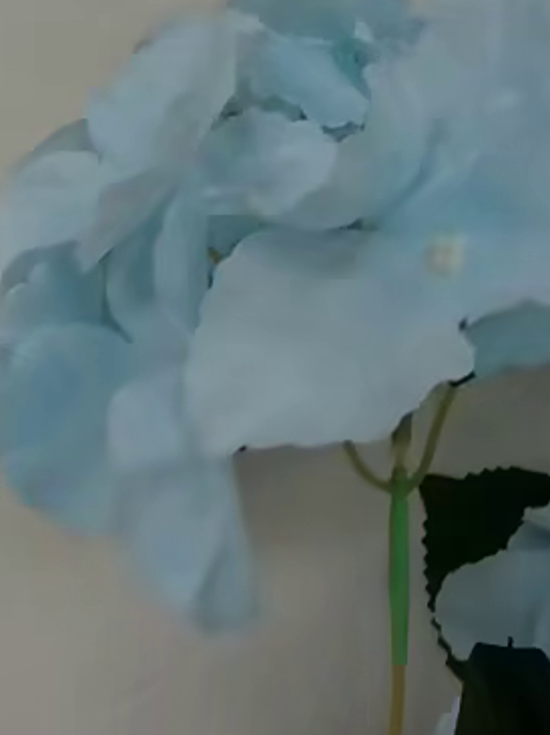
The camera depth at the point at (392, 707) is 8.7 inches.
From where the picture was taken, the point at (402, 723) is about 8.7 inches away.
The distance from the camera to the point at (167, 681) is 8.5 inches.
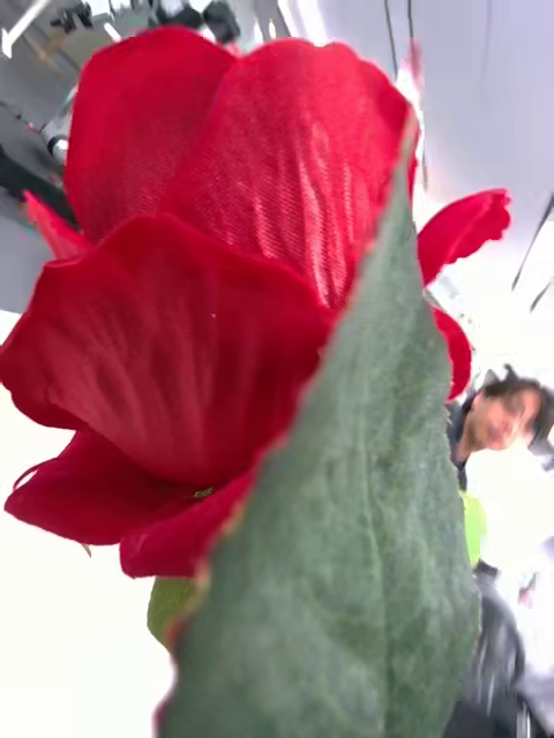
The camera depth at the point at (135, 703) is 14.3 inches.
From where the picture was taken, the point at (106, 718) is about 13.3 inches away.
The distance from the camera to the point at (25, 639) is 12.8 inches.
